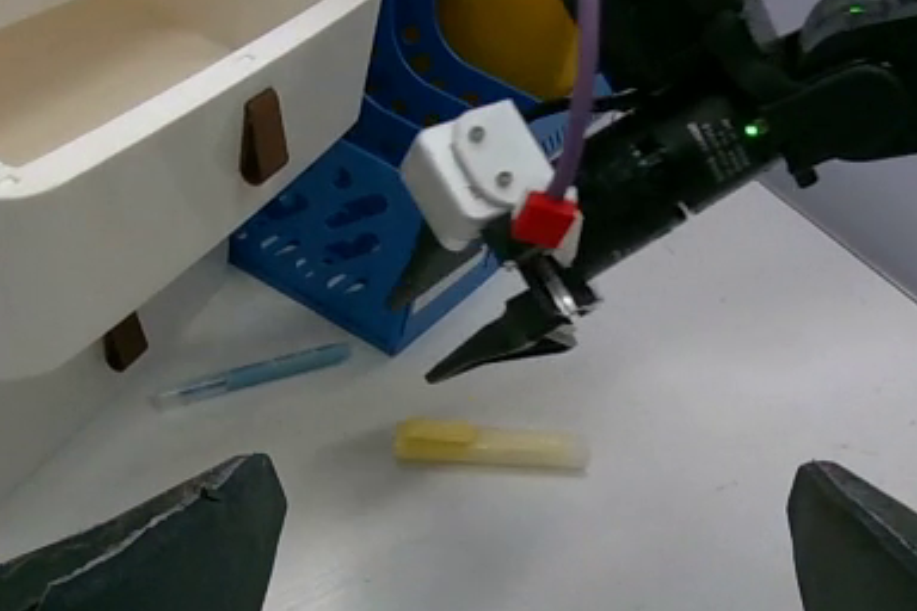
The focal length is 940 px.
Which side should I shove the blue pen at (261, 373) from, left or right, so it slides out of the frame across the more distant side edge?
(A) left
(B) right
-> (A) left
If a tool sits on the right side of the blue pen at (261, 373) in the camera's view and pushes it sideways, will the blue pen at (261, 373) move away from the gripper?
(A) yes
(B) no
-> (A) yes
